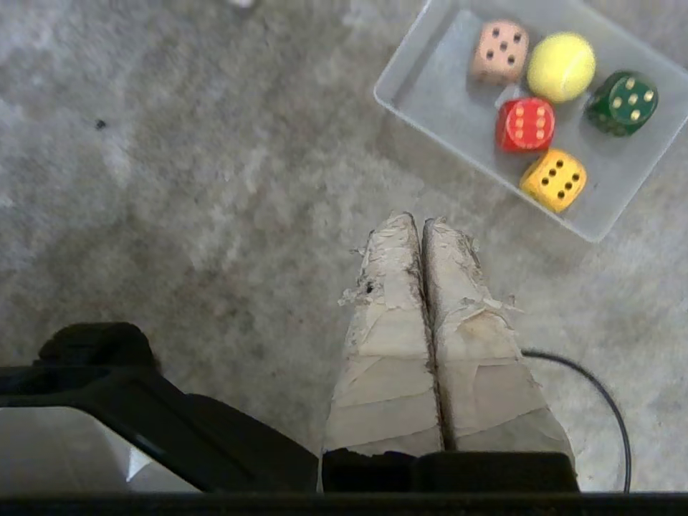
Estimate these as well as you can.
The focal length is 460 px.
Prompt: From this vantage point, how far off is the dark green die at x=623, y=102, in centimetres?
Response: Approx. 42.3 cm.

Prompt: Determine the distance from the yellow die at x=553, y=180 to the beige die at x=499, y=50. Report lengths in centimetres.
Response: Approx. 13.6 cm.

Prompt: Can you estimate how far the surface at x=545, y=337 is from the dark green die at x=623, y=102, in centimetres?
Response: Approx. 25.8 cm.

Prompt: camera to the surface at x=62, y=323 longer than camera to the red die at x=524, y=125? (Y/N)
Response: Y.

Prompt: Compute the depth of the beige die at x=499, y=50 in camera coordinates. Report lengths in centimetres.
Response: Approx. 43.4 cm.

